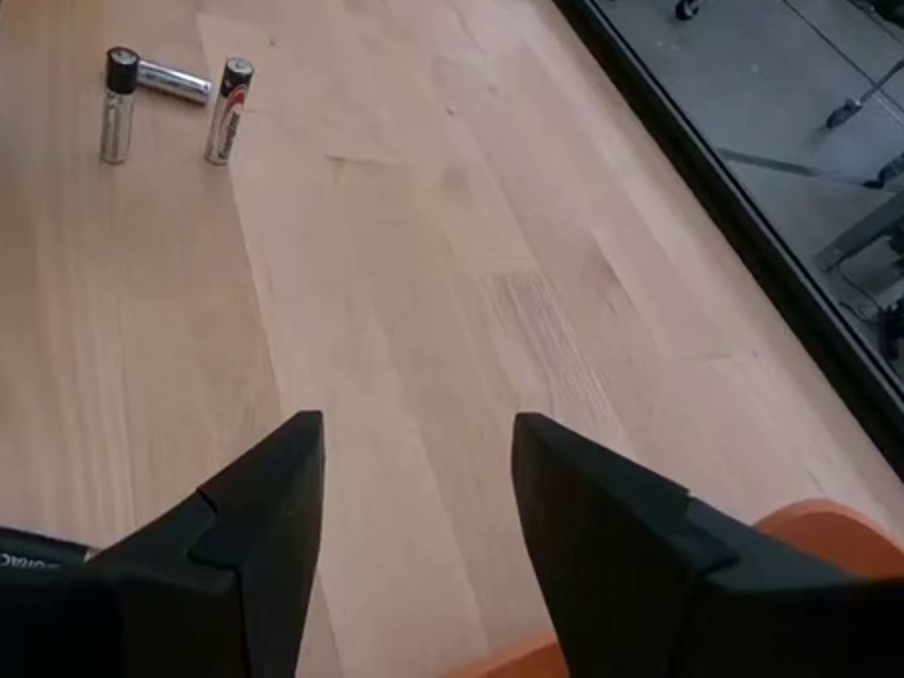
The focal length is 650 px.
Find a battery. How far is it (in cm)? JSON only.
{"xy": [239, 75], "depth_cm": 22.3}
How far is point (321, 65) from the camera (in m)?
0.318
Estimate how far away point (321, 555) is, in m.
0.174
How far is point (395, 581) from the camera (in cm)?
17.8
